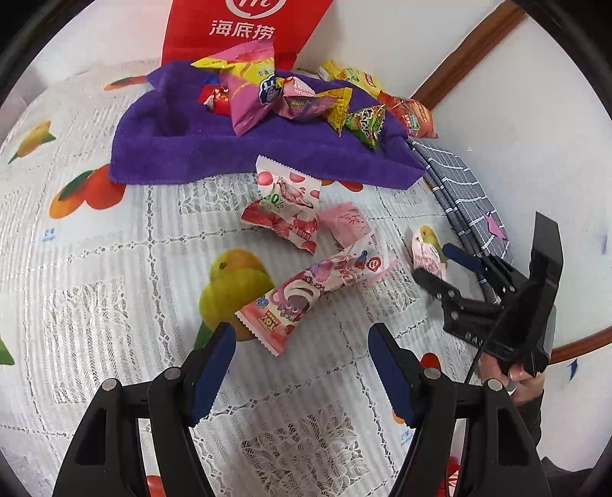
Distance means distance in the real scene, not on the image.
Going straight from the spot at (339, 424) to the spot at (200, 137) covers 23.5 cm.
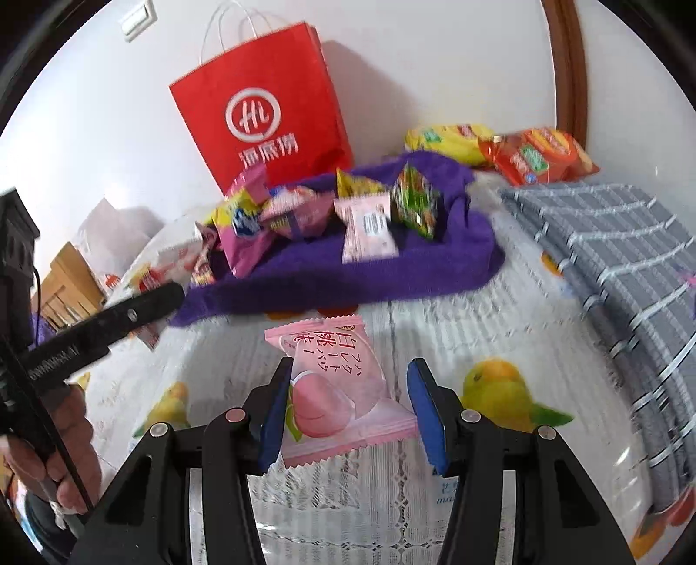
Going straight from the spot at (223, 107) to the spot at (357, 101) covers 23.5 cm.
